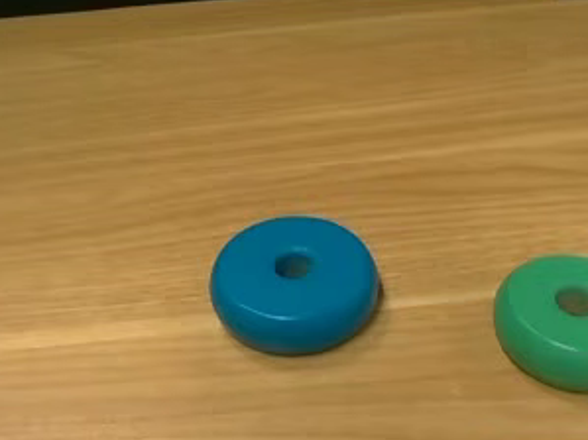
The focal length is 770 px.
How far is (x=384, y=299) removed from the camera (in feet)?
1.05

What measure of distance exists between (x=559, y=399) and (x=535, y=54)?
0.28 m

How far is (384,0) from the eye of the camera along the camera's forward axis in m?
0.58

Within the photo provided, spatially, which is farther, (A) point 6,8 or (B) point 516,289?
(A) point 6,8

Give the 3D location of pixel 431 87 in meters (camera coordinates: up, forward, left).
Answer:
(0.081, 0.463, -0.083)

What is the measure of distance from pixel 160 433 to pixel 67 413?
0.117ft

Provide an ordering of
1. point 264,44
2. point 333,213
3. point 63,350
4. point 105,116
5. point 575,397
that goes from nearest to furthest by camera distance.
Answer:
point 575,397 → point 63,350 → point 333,213 → point 105,116 → point 264,44

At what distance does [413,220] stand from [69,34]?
320 mm

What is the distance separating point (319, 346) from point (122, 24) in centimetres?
35.5

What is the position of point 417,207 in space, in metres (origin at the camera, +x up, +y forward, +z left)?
(0.007, 0.370, -0.059)

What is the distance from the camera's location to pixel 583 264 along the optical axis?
11.99 inches

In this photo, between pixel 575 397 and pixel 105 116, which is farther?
pixel 105 116

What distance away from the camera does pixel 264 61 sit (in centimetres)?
50.0

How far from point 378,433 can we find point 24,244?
18.7 centimetres

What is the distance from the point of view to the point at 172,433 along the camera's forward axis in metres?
0.27

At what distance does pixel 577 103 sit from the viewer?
1.444 feet

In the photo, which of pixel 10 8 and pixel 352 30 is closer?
pixel 352 30

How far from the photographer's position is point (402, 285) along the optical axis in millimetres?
327

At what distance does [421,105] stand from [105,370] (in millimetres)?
242

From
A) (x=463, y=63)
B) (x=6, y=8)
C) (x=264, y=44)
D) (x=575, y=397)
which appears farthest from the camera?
(x=6, y=8)

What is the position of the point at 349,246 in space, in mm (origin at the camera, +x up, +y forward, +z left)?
(-10, 319, -22)

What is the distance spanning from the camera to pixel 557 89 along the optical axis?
1.489ft

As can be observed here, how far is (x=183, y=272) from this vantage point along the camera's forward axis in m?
0.34
